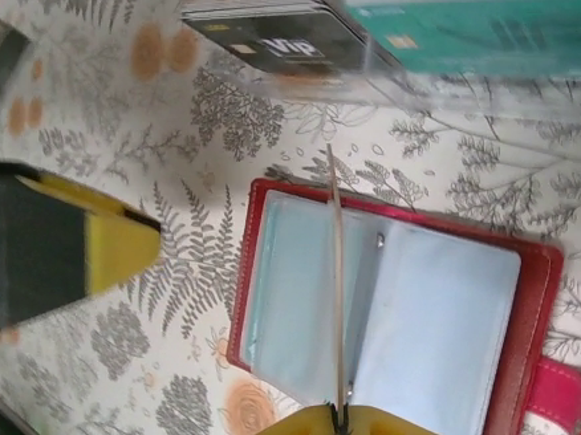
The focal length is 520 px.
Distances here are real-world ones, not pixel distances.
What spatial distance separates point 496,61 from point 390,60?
46mm

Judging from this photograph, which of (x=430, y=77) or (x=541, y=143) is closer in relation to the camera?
(x=541, y=143)

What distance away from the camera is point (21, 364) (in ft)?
1.595

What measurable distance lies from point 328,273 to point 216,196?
0.103 meters

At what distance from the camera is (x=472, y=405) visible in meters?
0.190

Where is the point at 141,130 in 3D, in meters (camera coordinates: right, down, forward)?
(-0.103, -0.060, 0.371)

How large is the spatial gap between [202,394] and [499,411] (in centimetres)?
18.6

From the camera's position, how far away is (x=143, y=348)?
0.358 m

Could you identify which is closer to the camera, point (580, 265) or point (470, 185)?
point (580, 265)

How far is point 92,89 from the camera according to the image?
42.0 centimetres

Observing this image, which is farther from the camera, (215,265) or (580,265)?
(215,265)

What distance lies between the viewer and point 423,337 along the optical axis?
8.17 inches

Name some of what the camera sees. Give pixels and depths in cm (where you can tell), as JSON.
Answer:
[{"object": "credit card", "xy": [338, 303]}, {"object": "dark card", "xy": [277, 31], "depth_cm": 22.5}, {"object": "teal card", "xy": [490, 31], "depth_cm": 16.8}, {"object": "open card holder", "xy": [397, 316], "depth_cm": 21.7}]

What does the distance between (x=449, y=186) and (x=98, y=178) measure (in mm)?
287

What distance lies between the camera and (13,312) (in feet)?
0.673

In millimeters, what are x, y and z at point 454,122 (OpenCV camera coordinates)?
(69, -40, 213)

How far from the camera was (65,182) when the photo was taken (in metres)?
0.264

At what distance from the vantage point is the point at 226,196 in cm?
30.8
